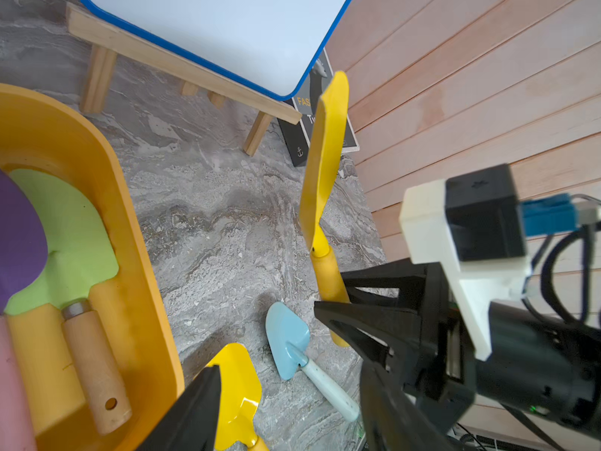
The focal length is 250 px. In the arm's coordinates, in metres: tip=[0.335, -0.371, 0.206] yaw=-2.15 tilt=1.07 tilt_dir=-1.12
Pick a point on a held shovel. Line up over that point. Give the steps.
Held shovel: pixel (326, 156)
Spot straight below the gripper: (170, 357)
Offset right in the image ≈ 0.023 m
Offset up in the image ≈ 0.101 m
Image right, in the arm's axes = (cos(yaw), sin(yaw)) = (cos(-2.15), sin(-2.15)) = (-0.547, -0.837)
Image up, in the arm's axes = (-sin(yaw), cos(yaw)) = (0.837, -0.547)
Move = offset right · image right + offset up · image up = 0.023 · (-0.547, -0.837) + 0.101 · (0.837, -0.547) = (0.072, -0.074) m
New position = tip + move = (0.335, -0.371) + (0.072, -0.074) = (0.407, -0.445) m
Distance to move = √(0.072² + (-0.074)²) = 0.103 m
Lined up to begin with (within 0.02 m)? 0.103 ≥ 0.02, so no
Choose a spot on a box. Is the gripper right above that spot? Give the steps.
Box: pixel (123, 187)
Spot straight below the gripper: (170, 357)
Offset right in the image ≈ -0.053 m
Offset up in the image ≈ 0.106 m
Image right, in the arm's axes = (cos(yaw), sin(yaw)) = (cos(-2.15), sin(-2.15)) = (-0.547, -0.837)
Image up, in the arm's axes = (-sin(yaw), cos(yaw)) = (0.837, -0.547)
Move = offset right · image right + offset up · image up = -0.053 · (-0.547, -0.837) + 0.106 · (0.837, -0.547) = (0.118, -0.014) m
New position = tip + move = (0.335, -0.371) + (0.118, -0.014) = (0.453, -0.385) m
Distance to move = √(0.118² + (-0.014)²) = 0.119 m
Lined up (within 0.02 m)? 0.119 ≥ 0.02, so no
